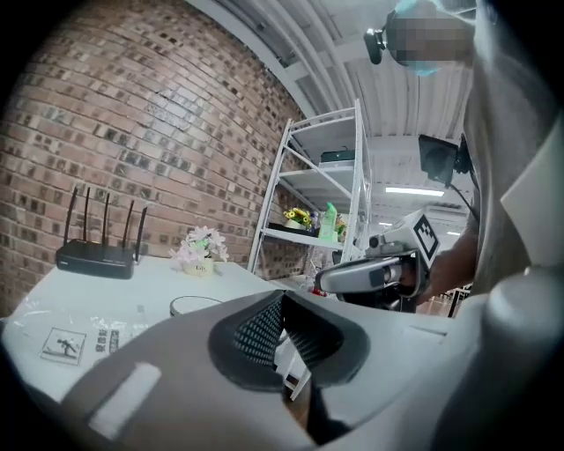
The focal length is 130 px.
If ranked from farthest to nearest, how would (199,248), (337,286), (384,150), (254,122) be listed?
(384,150) → (254,122) → (199,248) → (337,286)

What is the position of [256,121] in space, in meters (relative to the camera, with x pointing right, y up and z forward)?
(-0.176, 0.744, 0.811)

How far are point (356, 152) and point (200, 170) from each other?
0.83m

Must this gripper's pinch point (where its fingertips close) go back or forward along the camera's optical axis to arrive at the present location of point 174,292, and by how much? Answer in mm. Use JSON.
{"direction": "forward", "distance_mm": 193}

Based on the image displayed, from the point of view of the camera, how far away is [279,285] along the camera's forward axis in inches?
39.50

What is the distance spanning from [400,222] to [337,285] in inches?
6.15

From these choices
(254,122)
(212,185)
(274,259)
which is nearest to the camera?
(212,185)

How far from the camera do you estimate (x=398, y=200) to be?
10.822 feet

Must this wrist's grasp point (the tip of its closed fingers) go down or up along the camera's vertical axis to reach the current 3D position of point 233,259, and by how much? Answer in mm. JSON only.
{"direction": "down", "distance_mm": 182}

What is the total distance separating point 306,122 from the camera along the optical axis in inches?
36.01

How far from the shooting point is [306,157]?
1.26 metres

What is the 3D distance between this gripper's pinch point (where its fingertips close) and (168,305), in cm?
35.7

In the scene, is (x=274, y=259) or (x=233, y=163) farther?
(x=274, y=259)

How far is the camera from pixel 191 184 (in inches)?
22.72

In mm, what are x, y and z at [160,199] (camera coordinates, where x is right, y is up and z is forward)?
(-545, 109, 472)

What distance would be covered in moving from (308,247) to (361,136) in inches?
51.53

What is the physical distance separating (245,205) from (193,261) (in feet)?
1.61

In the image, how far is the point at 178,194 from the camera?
0.53 m

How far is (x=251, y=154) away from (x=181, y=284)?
32.86 inches

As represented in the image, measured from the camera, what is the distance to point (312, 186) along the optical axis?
102.8 cm

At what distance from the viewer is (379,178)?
2897 mm

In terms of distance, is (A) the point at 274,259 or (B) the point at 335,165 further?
(A) the point at 274,259

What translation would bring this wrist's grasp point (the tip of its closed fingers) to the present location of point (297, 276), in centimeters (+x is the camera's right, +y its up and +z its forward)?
(17.2, -53.5, 130.0)

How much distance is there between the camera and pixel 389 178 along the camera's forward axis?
2.70 m

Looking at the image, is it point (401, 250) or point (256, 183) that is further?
point (256, 183)

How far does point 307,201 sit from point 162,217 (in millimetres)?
1245

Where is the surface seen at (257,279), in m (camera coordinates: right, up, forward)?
(-0.119, -0.285, 0.635)
